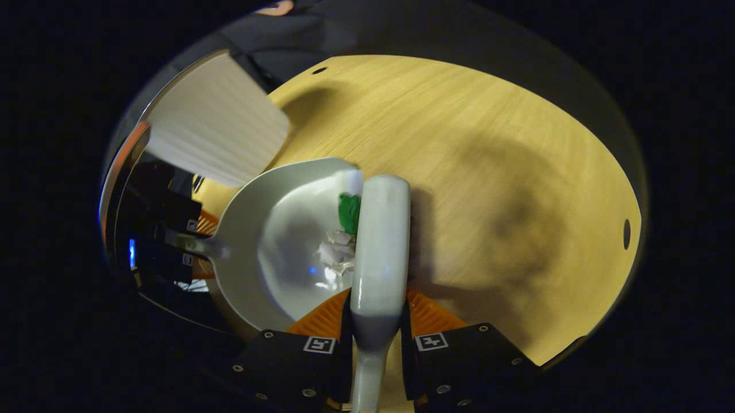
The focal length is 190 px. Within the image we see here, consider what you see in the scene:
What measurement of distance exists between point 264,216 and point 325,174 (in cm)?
10.8

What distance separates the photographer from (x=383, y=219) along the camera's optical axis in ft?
0.401

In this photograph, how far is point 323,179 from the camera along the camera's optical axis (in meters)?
0.222

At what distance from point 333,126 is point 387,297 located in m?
0.287

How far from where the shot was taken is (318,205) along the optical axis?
0.213 meters

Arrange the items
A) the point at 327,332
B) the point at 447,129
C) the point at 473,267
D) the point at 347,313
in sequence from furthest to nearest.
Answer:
the point at 447,129 → the point at 473,267 → the point at 347,313 → the point at 327,332

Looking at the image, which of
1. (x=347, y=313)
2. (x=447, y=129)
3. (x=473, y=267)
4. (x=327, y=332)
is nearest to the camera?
(x=327, y=332)

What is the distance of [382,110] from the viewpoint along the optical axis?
25.6 centimetres

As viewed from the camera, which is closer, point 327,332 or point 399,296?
point 327,332

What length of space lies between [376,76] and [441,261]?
0.421m

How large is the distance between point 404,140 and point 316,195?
0.139 meters

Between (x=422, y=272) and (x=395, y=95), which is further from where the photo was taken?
(x=395, y=95)

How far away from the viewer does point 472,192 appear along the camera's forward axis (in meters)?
0.177

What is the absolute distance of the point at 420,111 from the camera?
0.772 feet

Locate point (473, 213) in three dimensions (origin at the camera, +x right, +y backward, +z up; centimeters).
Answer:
(11.0, -17.1, -0.2)

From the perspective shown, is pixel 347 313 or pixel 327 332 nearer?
pixel 327 332

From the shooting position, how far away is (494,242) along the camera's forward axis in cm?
15.6

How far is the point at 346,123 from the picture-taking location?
0.267 metres

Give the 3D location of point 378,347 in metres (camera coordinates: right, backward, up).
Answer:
(0.008, -0.102, -0.116)

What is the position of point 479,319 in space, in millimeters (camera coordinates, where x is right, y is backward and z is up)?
(117, -134, -129)

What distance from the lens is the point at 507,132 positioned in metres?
0.181

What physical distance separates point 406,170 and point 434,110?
13.1 cm

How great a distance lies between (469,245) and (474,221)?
0.095 feet
